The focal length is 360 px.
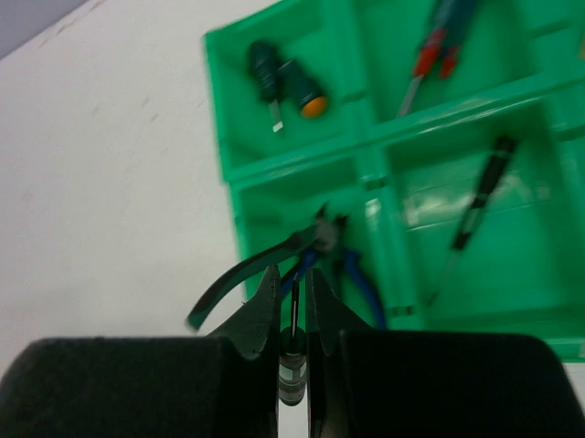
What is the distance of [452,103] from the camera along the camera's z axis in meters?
0.23

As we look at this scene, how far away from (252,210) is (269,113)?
0.11 metres

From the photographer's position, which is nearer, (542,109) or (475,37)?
(542,109)

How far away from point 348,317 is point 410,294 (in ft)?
0.51

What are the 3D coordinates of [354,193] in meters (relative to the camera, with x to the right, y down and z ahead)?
(0.053, -0.025, 0.331)

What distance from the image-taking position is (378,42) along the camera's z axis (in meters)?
0.33

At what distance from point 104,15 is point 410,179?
46.6 cm

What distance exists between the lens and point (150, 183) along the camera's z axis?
43.5cm

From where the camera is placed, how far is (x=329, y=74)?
1.131 ft

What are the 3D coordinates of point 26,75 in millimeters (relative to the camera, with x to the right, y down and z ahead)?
(-414, -224, 543)

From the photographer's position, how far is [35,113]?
0.53m

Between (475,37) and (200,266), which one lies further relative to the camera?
(200,266)

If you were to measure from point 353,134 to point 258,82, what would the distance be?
0.473 feet

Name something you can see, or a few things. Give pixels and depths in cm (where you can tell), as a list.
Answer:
- red-handled screwdriver (430, 55): 27.7 cm
- thin black screwdriver (475, 210): 28.5 cm
- thin dark-handled screwdriver (291, 370)
- green tray (224, 137): 29.7 cm

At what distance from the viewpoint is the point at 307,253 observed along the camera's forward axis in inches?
11.64

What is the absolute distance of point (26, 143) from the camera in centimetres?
53.5

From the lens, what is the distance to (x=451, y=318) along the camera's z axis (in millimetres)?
295

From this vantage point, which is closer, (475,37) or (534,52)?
(534,52)
